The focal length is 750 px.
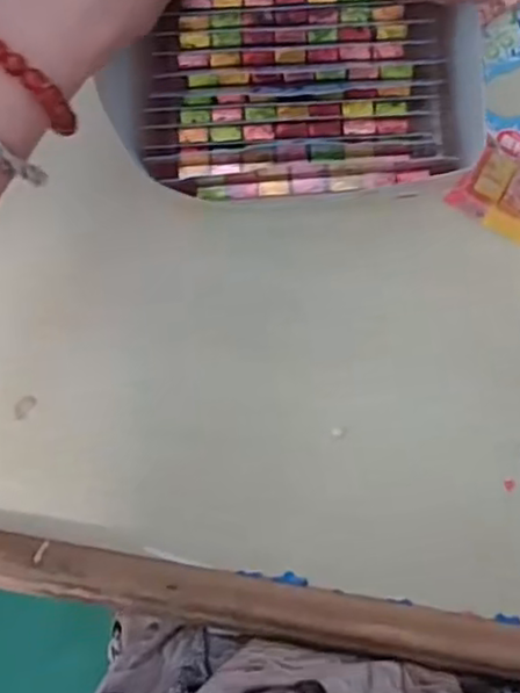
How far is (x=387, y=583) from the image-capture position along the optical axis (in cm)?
44.6

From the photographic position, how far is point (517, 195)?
1.408 feet

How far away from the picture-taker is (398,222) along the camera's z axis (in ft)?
1.38

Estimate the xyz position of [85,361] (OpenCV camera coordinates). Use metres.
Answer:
(-0.100, 0.007, 0.432)

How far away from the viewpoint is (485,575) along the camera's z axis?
0.45m

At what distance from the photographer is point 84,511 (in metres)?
0.43

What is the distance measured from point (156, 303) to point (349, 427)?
0.13 m

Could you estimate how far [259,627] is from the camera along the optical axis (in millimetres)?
422

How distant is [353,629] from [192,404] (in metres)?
0.14

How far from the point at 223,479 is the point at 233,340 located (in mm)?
78

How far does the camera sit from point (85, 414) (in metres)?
0.43

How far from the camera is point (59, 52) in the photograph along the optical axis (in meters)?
0.25

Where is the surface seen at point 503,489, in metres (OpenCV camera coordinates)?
(0.135, 0.076, 0.443)

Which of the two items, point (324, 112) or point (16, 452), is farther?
point (16, 452)

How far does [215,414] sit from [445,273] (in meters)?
0.15

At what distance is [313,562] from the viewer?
0.44 m

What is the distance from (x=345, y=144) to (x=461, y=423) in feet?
0.56

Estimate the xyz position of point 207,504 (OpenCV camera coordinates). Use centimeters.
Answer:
(-3.0, 8.5, 43.8)

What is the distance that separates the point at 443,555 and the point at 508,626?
4.7cm

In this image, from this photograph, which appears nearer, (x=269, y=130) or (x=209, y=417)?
(x=269, y=130)

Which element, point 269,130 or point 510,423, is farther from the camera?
point 510,423
